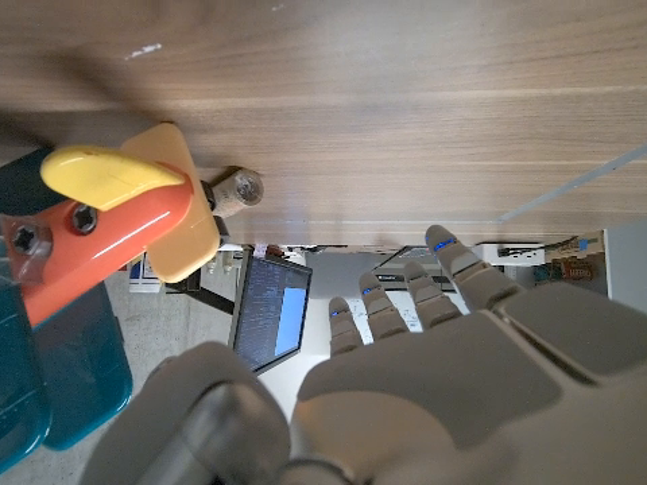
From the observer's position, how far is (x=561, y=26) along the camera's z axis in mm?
147

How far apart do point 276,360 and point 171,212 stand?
100.3 cm

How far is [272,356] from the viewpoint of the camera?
1.079 m

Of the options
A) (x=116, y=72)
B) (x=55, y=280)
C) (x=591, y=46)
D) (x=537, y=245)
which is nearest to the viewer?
(x=591, y=46)

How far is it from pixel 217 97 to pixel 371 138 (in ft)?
0.399

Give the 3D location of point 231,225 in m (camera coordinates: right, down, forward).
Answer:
(-0.184, -0.030, 0.597)

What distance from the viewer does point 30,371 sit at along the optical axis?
7.17 inches

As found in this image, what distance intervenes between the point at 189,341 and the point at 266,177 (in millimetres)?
1767

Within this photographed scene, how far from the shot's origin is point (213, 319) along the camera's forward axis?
207.6 cm

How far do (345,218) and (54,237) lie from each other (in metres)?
0.394

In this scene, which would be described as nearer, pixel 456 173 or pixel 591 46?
pixel 591 46

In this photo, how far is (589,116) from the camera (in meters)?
0.217

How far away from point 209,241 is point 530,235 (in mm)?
641

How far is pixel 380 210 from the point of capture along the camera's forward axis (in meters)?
0.470

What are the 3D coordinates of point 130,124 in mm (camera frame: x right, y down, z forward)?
(-155, -86, 245)

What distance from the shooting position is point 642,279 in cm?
149.6

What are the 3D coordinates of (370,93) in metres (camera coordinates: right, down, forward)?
(0.030, -0.089, 0.200)

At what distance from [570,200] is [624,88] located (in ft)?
0.828

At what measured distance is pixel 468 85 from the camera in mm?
189

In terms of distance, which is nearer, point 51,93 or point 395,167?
point 51,93

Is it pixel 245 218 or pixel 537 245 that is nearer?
pixel 245 218

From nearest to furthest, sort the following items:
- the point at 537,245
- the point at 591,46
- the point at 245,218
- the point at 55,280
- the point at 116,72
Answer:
1. the point at 591,46
2. the point at 116,72
3. the point at 55,280
4. the point at 245,218
5. the point at 537,245

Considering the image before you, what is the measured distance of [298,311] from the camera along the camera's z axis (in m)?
1.321
